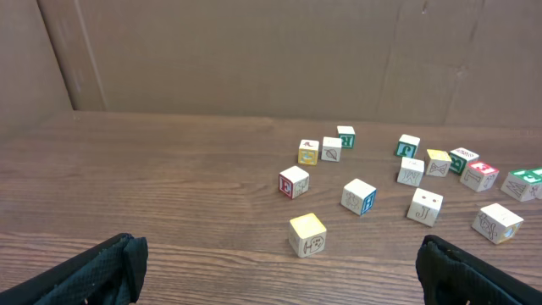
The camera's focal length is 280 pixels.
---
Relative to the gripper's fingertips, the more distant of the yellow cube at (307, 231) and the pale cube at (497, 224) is the pale cube.
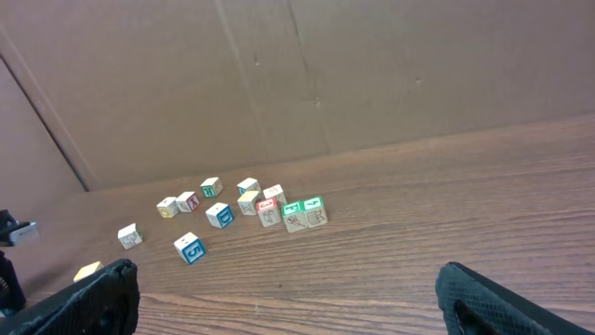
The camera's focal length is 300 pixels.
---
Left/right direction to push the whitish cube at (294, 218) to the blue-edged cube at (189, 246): left.
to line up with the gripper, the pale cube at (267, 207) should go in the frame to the right.
